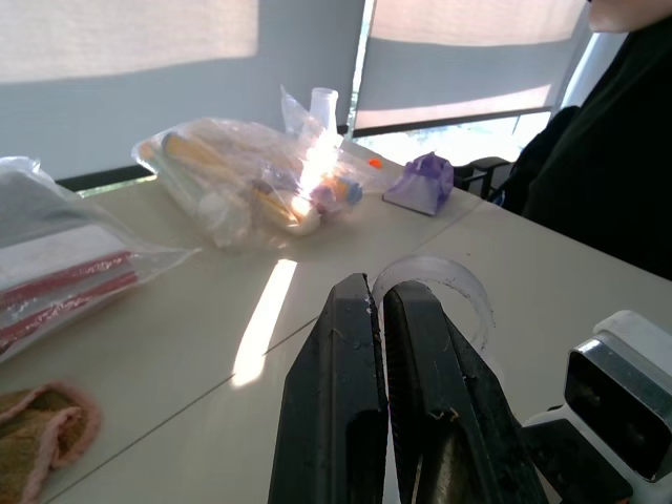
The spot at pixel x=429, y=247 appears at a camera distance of 60 cm.
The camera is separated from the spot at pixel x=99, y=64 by 67 cm.
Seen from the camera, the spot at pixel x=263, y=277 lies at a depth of 49 cm.
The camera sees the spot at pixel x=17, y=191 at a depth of 45 cm.
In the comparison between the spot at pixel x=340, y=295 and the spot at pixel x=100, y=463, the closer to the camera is the spot at pixel x=340, y=295.
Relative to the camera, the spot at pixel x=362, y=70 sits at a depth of 110 cm.
